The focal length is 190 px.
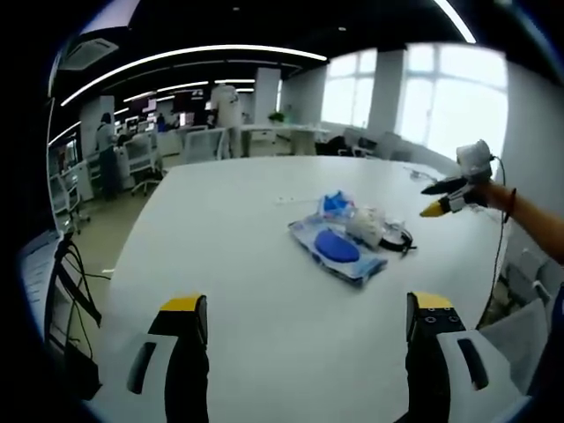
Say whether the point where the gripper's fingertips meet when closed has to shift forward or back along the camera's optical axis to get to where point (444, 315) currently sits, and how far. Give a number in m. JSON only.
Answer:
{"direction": "back", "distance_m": 0.058}

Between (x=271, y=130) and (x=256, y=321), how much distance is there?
121.54 inches

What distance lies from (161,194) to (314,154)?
9.390 ft

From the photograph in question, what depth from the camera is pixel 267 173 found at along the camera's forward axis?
2.634ft

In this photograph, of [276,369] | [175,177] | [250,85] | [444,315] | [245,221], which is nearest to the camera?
[444,315]

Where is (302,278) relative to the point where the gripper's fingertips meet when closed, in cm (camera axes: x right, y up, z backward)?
(0.9, -6.1, -20.1)

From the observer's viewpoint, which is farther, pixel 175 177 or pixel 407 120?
pixel 407 120

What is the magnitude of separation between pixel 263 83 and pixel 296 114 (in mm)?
1477

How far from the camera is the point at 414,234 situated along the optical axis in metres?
0.477

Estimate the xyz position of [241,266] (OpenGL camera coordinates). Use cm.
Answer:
(-11.0, -9.4, -33.4)

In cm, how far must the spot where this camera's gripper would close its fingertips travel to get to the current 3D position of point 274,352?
15.6

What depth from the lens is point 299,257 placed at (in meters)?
0.371

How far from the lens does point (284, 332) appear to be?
0.231m

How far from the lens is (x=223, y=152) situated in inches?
96.18

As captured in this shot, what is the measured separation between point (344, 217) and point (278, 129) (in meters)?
2.860

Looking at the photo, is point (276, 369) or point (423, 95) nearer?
point (276, 369)

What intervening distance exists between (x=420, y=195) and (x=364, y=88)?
3.074m

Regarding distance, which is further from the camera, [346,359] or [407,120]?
[407,120]

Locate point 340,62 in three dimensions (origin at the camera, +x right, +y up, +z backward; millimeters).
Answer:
(917, 3435, -3027)

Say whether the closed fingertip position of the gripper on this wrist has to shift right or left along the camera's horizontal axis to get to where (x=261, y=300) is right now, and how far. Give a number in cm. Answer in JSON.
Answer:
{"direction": "left", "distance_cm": 5.8}

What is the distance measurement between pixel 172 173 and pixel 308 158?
787 millimetres

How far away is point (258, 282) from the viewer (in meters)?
0.307

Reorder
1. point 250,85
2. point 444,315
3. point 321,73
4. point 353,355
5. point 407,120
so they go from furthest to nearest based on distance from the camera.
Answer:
1. point 250,85
2. point 321,73
3. point 407,120
4. point 353,355
5. point 444,315

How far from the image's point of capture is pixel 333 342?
22.1cm

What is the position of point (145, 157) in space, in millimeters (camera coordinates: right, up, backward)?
(-2286, 887, -1982)

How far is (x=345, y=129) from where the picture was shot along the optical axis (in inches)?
116.54

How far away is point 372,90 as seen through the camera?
100.37 inches
